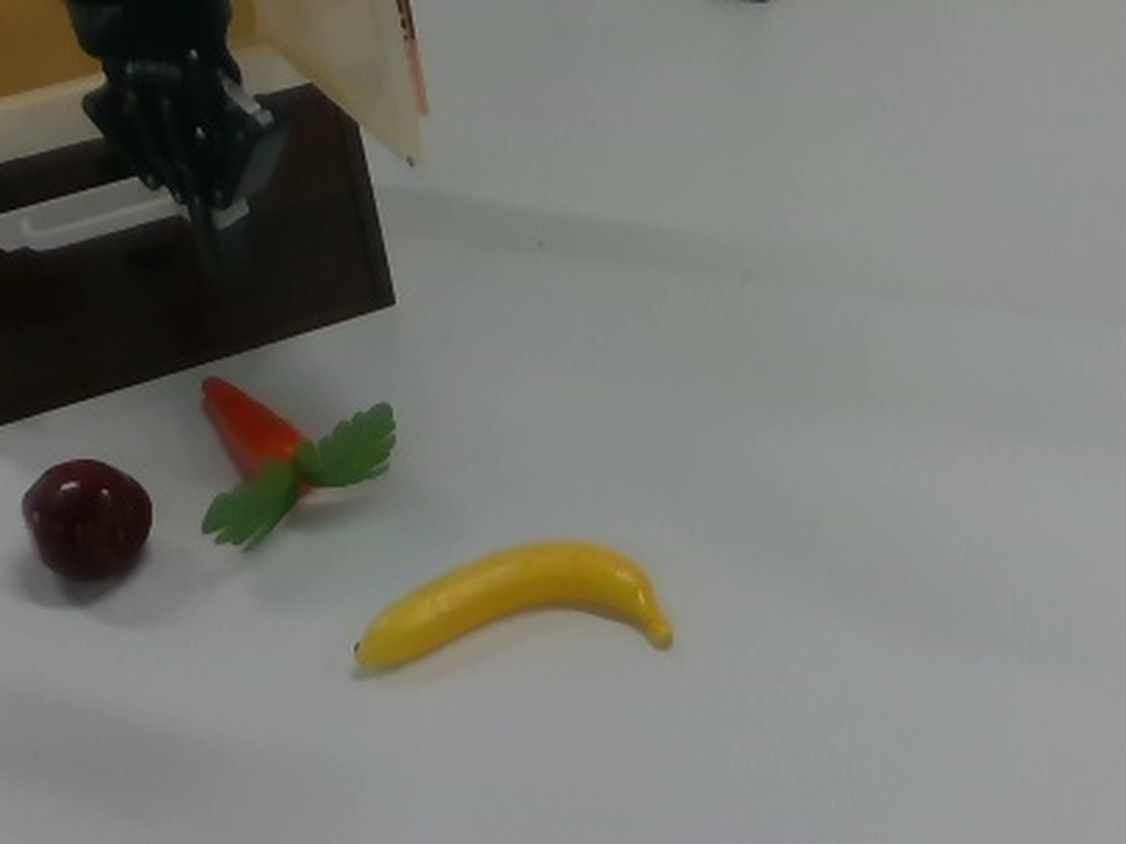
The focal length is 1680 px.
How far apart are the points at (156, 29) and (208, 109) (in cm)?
4.8
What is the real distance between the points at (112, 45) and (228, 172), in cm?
8.2
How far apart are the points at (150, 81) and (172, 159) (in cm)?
4.2
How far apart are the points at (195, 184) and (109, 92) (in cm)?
7.0
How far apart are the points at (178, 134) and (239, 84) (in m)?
0.04
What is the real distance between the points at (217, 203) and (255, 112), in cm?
6.7
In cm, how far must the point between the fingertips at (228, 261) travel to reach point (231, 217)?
3.1
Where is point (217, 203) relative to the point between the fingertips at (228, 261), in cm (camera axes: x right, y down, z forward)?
0.1, -2.8, -3.3
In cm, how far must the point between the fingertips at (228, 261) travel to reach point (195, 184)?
5.5
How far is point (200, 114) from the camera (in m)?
0.81
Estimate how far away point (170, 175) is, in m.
0.85
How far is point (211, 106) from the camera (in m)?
0.80
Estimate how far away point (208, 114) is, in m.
0.81
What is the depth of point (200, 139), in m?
0.82
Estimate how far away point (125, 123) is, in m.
0.86
